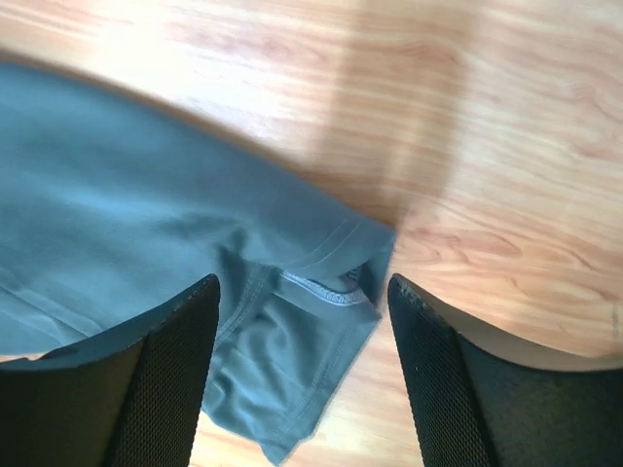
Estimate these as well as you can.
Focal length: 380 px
Question: Could you estimate how far the surface at x=293, y=141 is from the camera?
Answer: around 17.3 cm

Question: Could you estimate how far the surface at x=192, y=141 is from the camera?
Answer: around 17.5 cm

Question: Could you estimate how far the surface at x=201, y=128 is from the camera?
Answer: around 17.7 cm

